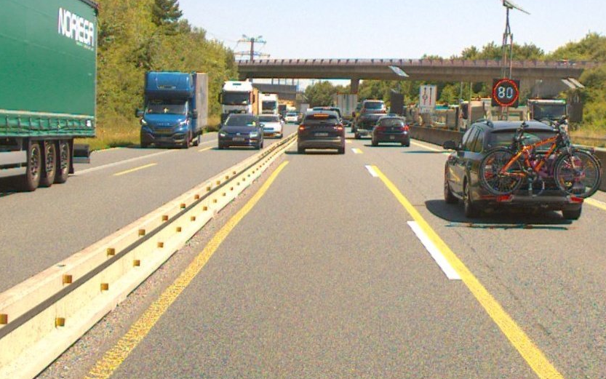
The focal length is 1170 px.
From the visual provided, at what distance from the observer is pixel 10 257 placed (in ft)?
40.2

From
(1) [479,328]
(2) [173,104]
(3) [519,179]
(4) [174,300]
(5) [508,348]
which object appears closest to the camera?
(5) [508,348]

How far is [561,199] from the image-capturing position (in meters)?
15.9

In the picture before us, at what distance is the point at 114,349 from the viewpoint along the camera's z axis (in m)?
7.70

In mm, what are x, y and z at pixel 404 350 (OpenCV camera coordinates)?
(662, 1006, 7766)

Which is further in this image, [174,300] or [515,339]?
[174,300]

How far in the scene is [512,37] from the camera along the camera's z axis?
48.7m

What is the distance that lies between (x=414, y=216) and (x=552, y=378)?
35.2ft

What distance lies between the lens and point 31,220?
16566 millimetres

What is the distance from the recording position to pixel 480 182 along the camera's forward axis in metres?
16.1

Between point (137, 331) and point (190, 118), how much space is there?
4292cm

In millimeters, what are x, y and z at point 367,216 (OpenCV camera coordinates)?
(974, 381, 17779)

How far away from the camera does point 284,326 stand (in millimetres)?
8688

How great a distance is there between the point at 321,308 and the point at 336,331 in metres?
1.05

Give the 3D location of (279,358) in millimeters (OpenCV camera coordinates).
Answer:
(-144, 1022, 7561)

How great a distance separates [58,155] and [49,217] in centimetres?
728

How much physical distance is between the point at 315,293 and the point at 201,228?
5.22 meters

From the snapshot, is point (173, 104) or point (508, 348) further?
point (173, 104)

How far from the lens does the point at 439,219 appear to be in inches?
682

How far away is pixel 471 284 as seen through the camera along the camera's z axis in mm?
10727

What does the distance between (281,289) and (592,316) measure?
2752 mm

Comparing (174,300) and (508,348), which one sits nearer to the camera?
(508,348)

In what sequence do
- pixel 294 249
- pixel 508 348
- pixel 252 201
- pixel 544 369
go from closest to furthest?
pixel 544 369
pixel 508 348
pixel 294 249
pixel 252 201
